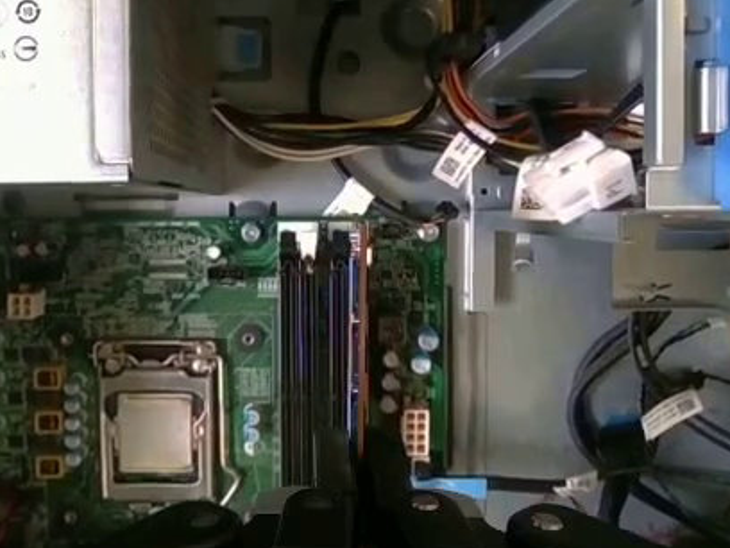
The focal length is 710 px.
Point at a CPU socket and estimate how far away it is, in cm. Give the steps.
Position in the image: (154, 382)
Endpoints: (101, 421), (215, 421)
Span in pixels = 215 - 101 = 114 px
Real span ≈ 4.7 cm
Depth = focal length * real span / span in pixels = 710 * 4.7 / 114 = 29.3 cm
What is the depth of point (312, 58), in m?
0.296
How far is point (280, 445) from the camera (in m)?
0.293
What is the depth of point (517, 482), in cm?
28.4
